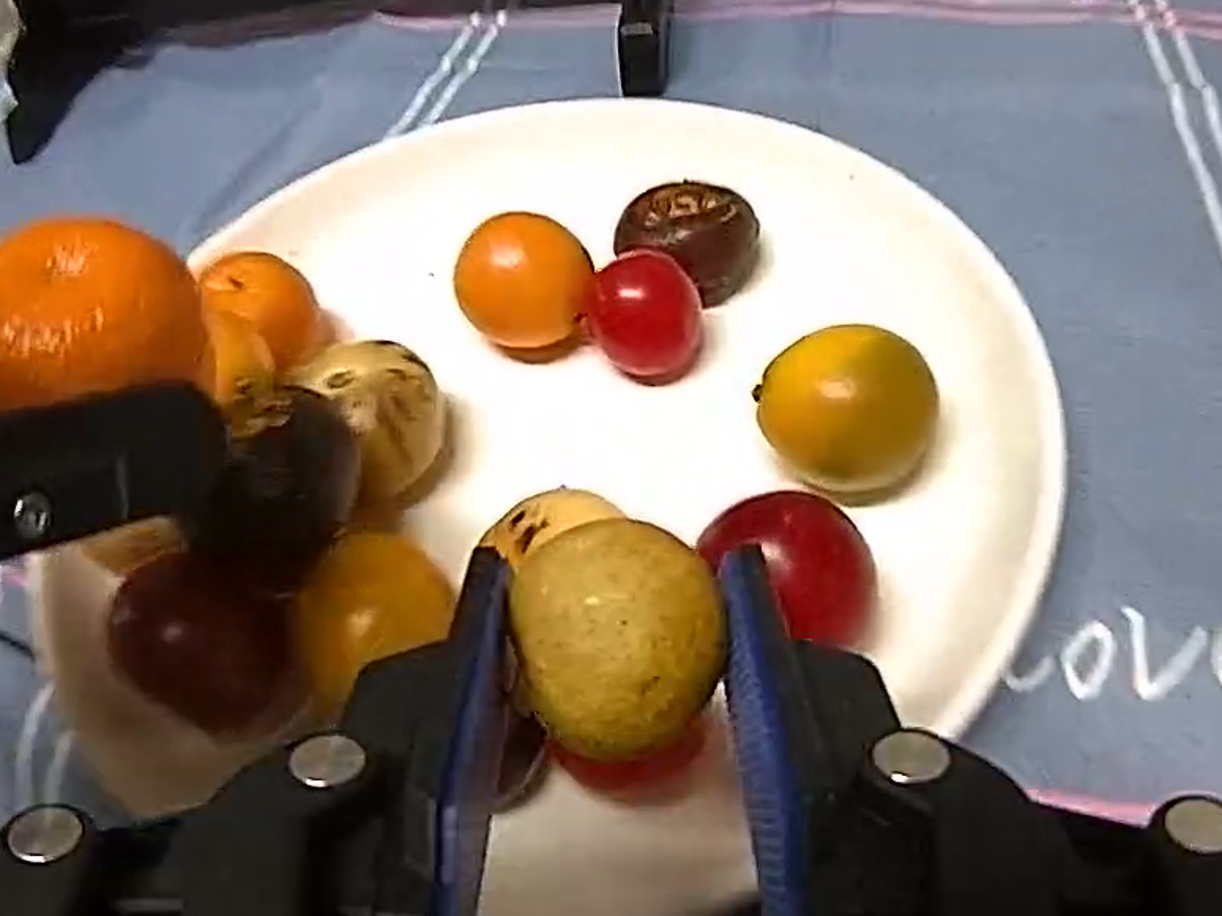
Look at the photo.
Would the right arm have the shorter reach to the white plate seen at <858, 245>, if arms stood at the photo's left and right edges?
Answer: yes
With the camera turning rightward, would whatever is at the centre of the current view leave the shot later or earlier than the white plate seen at <858, 245>?
Answer: earlier
